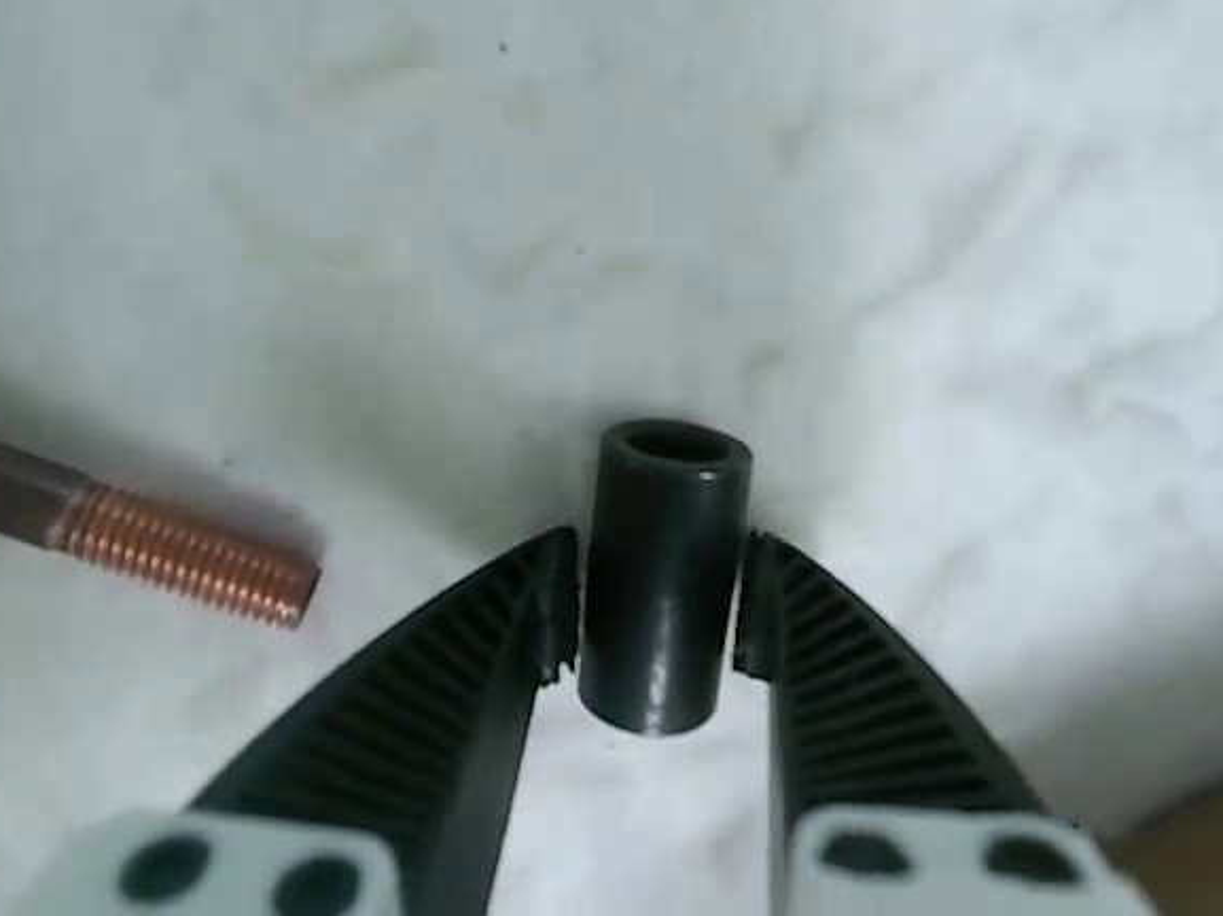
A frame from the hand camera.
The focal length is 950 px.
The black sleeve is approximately 18 mm in width.
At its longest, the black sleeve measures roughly 38 mm.
